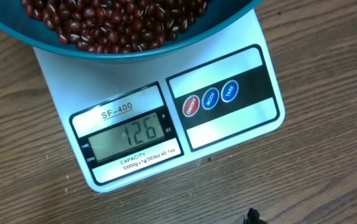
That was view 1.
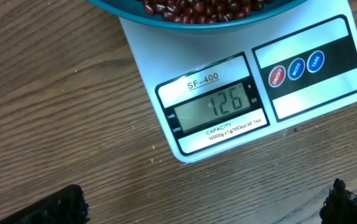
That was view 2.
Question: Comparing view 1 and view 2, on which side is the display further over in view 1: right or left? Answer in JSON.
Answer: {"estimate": "left"}

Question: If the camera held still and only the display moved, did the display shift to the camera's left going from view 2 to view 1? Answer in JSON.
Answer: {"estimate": "yes"}

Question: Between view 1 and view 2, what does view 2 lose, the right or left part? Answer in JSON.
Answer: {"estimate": "right"}

